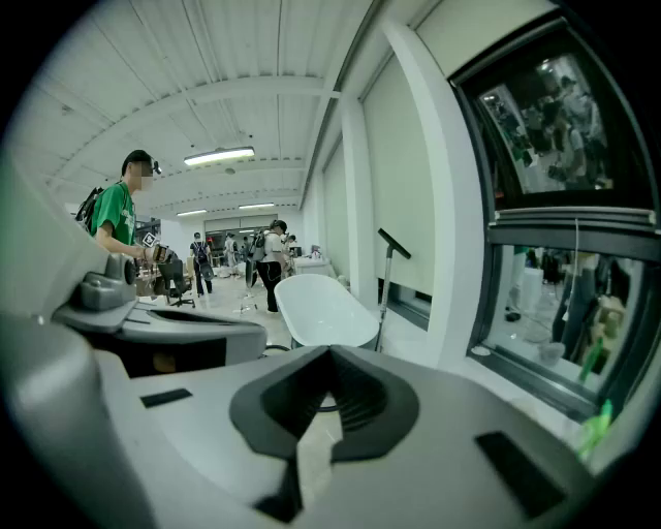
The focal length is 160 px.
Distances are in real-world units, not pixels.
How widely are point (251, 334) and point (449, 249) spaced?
2.024 feet

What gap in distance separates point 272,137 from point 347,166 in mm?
1858

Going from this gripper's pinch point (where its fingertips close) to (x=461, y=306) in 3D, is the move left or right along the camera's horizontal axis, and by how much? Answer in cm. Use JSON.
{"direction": "right", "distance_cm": 51.4}

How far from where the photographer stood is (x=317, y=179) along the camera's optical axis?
3.060 meters

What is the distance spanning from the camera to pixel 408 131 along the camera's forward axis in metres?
0.766

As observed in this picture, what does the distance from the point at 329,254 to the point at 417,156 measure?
2343mm

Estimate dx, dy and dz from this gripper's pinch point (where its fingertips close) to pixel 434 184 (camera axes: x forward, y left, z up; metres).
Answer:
(0.392, -0.405, 0.371)

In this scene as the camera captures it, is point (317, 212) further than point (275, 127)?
Yes

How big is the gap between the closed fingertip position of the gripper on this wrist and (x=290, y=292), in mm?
1578

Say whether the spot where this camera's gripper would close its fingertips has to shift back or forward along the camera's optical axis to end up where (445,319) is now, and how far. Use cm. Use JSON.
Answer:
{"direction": "forward", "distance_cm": 39.3}

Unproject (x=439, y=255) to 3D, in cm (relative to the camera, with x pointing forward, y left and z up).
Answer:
(52.2, -40.9, 4.0)

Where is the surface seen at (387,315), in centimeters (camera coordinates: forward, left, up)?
(122.3, -46.8, -41.2)

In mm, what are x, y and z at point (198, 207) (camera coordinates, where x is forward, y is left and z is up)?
(4040, 4395, 1959)

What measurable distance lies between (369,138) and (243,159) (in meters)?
2.801

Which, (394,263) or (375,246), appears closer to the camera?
(394,263)

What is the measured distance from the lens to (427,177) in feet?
2.376

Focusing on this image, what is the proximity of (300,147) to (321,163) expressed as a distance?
20.82 inches

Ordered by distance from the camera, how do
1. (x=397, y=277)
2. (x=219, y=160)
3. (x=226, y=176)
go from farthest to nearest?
1. (x=226, y=176)
2. (x=219, y=160)
3. (x=397, y=277)

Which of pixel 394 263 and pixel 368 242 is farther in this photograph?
pixel 368 242

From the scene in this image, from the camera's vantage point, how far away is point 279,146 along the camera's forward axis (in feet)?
7.882

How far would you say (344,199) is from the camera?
2051 millimetres

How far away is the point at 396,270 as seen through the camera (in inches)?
43.25

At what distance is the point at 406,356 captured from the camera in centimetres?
73.6

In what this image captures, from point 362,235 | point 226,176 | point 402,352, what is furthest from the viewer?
point 226,176

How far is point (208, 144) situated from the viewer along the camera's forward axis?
1849 mm

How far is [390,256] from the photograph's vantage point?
3.058 ft

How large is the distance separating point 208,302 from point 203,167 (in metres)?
2.979
